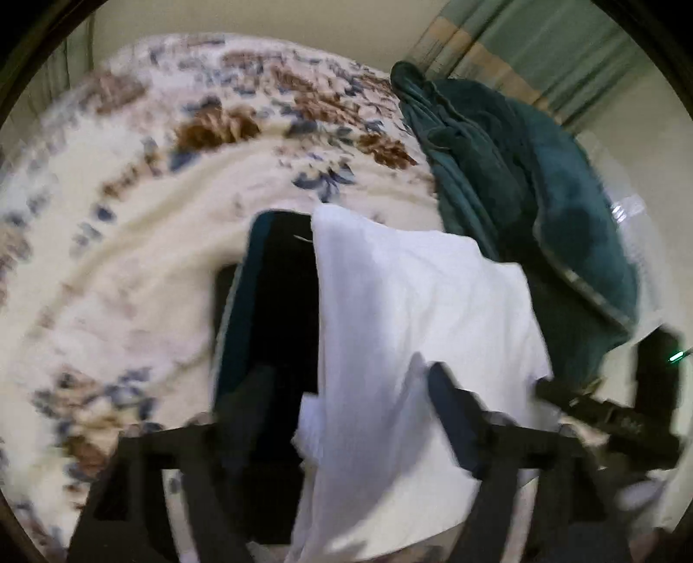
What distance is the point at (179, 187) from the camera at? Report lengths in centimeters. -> Depth: 30.2 centimeters.
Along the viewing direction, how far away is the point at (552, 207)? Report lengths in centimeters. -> 36.4 centimeters, roughly.
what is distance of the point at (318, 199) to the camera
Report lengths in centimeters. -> It's 39.4 centimeters away.
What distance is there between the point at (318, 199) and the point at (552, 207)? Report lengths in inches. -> About 16.7 inches apart.
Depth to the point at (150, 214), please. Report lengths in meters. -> Around 0.271 meters.
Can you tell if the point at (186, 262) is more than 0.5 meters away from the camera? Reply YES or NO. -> NO
